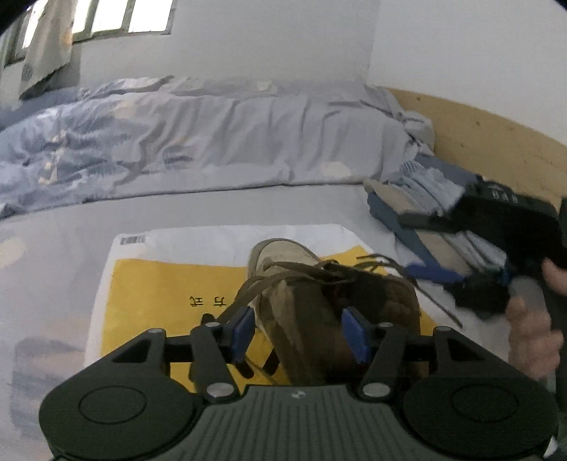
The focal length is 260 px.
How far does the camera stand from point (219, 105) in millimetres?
732

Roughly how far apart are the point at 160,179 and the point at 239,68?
890mm

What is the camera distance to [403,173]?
0.524m

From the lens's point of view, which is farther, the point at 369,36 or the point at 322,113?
the point at 369,36

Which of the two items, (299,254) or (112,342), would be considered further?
(299,254)

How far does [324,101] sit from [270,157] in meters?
0.411

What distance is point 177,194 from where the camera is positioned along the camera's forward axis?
48.0 centimetres

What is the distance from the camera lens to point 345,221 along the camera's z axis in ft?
1.671

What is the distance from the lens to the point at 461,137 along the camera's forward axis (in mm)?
906

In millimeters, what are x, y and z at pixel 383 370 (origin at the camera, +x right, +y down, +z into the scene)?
(25, 35, 69)

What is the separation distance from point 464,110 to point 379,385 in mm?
1235

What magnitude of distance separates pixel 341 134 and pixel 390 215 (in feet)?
1.591

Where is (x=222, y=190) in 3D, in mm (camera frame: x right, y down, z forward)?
(-161, -124, 545)

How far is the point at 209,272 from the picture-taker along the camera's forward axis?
0.942 ft

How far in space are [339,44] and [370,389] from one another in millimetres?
1655

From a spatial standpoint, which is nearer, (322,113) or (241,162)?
(241,162)

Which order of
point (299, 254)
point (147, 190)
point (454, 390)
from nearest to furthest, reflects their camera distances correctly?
point (454, 390) → point (299, 254) → point (147, 190)

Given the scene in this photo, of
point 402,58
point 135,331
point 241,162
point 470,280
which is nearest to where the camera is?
point 135,331

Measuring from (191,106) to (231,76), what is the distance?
53.5 cm

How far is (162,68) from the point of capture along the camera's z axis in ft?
2.896

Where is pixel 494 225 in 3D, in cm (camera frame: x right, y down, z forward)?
(14.3, -1.7, 15.3)

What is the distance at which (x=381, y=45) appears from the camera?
46.69 inches

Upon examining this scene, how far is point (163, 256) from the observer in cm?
27.5
